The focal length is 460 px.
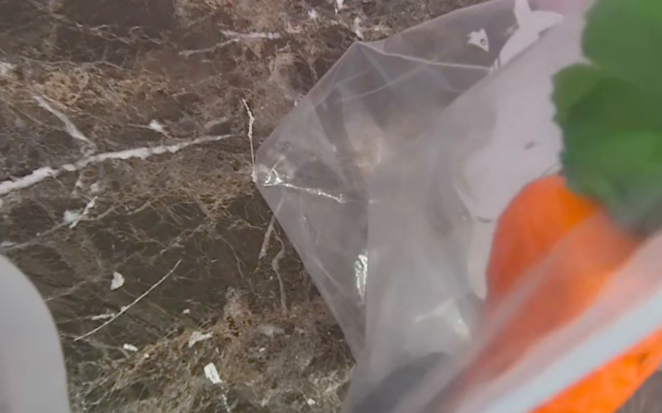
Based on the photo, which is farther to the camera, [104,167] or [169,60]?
[169,60]

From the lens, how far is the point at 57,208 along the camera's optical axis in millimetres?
224

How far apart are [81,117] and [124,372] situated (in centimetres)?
13.2

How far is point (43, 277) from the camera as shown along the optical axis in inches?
8.28

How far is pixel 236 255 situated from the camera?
10.67 inches

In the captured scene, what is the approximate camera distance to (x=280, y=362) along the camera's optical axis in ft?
0.87

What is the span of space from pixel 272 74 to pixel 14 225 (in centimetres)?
18.8

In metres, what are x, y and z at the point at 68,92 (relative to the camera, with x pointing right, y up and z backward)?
(-0.147, 0.059, -0.246)

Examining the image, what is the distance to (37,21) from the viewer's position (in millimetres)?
249

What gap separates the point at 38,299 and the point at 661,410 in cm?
53.0

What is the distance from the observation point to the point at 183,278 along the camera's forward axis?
0.25 metres

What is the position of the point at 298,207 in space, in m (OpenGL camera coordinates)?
(-0.024, -0.001, -0.306)

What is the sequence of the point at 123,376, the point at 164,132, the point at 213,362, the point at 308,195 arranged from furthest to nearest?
the point at 308,195 → the point at 164,132 → the point at 213,362 → the point at 123,376

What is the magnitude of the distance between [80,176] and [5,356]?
0.14 metres

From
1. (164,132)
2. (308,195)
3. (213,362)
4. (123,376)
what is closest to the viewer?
(123,376)

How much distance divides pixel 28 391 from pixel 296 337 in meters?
0.18

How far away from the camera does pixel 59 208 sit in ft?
0.74

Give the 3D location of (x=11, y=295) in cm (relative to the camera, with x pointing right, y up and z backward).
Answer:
(-8.7, -2.3, -11.6)

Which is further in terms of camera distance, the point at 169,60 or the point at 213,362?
the point at 169,60

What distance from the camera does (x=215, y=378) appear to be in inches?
9.49

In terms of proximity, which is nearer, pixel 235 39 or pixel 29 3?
pixel 29 3

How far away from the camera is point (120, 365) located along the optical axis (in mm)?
217

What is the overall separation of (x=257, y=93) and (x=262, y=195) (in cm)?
7.0
